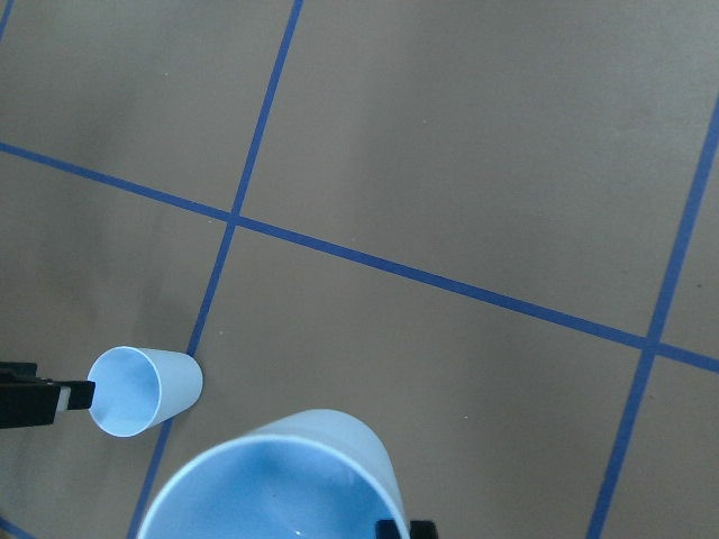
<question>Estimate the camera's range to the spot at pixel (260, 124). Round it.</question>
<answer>53 cm</answer>
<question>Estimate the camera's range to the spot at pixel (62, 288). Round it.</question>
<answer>58 cm</answer>
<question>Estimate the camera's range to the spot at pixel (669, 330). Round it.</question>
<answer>41 cm</answer>
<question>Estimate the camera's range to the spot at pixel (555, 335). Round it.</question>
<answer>43 cm</answer>
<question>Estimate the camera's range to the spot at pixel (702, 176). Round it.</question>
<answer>41 cm</answer>
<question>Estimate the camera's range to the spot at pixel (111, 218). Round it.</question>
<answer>57 cm</answer>
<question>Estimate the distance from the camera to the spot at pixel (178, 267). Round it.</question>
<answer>54 cm</answer>
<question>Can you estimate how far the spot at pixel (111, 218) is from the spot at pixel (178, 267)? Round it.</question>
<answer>10 cm</answer>
